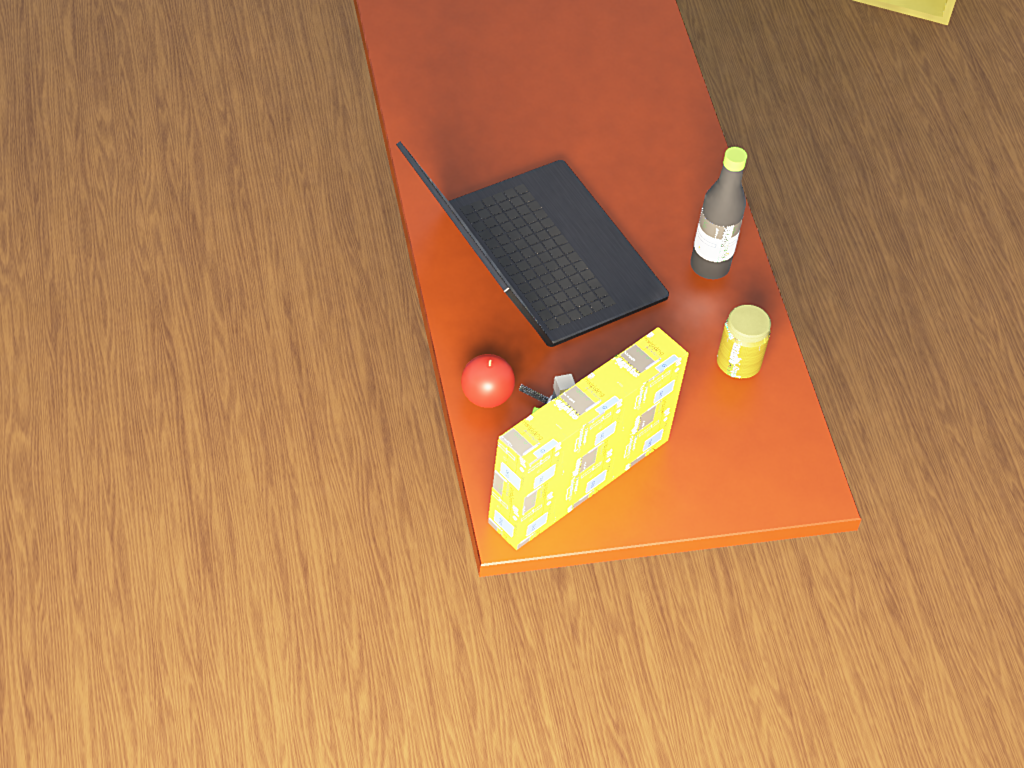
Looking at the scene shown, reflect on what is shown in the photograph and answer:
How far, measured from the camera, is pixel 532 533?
8.856ft

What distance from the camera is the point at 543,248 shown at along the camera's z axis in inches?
118.57

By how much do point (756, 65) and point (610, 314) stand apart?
1609 mm

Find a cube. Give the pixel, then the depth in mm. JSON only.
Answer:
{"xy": [563, 383], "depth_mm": 2736}

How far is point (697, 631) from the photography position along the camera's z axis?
11.516ft

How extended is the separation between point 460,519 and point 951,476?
912 millimetres

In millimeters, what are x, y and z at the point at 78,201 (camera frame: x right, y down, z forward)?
(-847, -357, 4000)

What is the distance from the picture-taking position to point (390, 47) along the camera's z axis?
3267 mm

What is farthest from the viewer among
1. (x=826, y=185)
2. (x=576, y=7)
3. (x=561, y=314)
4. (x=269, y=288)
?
(x=826, y=185)

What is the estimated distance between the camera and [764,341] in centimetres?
285.2

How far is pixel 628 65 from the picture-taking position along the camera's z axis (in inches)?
129.35

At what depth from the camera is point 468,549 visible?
3575 mm

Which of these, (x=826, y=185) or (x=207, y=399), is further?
(x=826, y=185)

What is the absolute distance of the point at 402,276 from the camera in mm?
3949

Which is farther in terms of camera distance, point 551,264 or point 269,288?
point 269,288

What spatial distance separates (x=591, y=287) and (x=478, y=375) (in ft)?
0.90

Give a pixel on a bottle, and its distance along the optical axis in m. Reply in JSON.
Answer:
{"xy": [720, 219], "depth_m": 2.917}

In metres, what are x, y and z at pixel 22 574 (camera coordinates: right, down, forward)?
(-0.830, 0.323, 3.472)

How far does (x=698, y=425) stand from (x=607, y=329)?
206 mm
